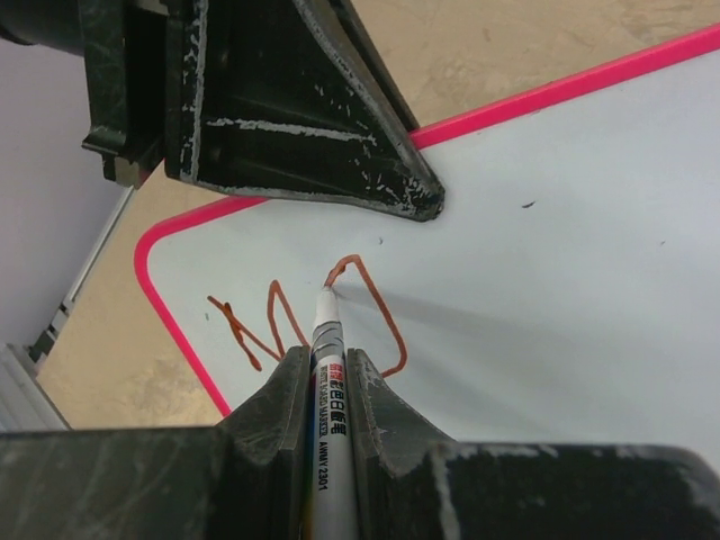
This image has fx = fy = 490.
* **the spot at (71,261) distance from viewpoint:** 58.5cm.
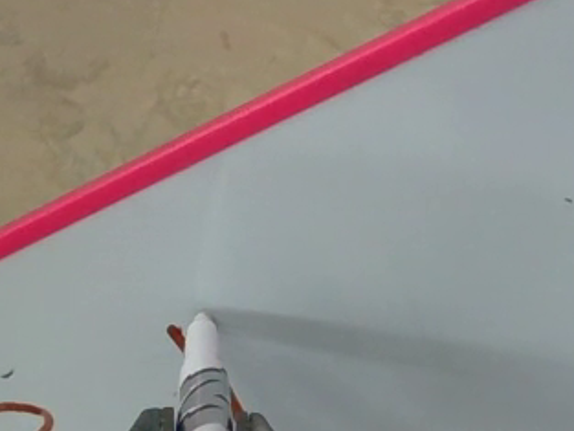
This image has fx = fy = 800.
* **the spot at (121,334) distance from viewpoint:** 19.3cm.
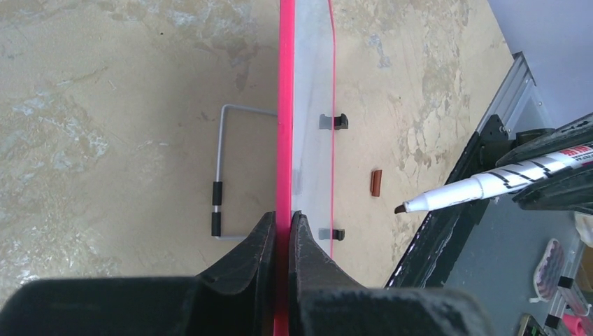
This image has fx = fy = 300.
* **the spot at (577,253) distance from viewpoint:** 83.8cm.
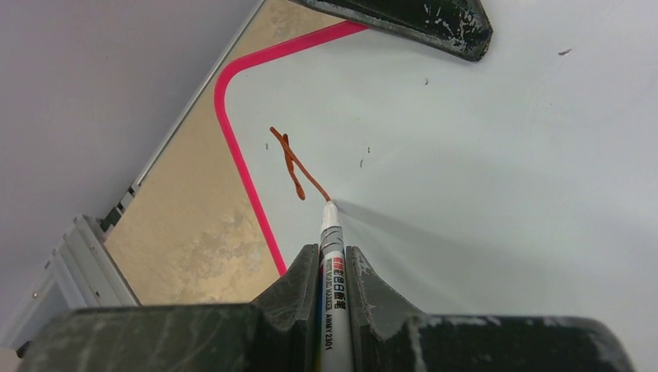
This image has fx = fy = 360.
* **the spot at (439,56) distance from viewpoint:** 14.9cm.
